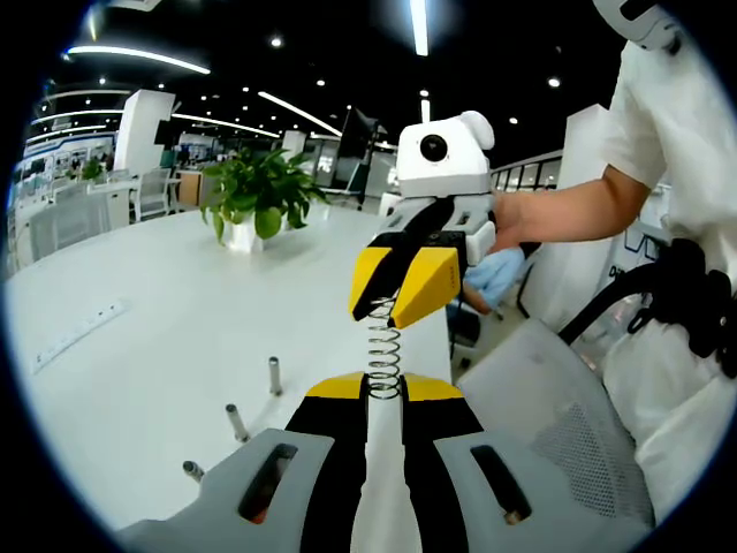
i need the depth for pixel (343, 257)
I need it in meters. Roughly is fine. 0.77 meters
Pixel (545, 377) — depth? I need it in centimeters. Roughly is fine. 21 centimeters
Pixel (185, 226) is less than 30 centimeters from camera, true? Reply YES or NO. NO
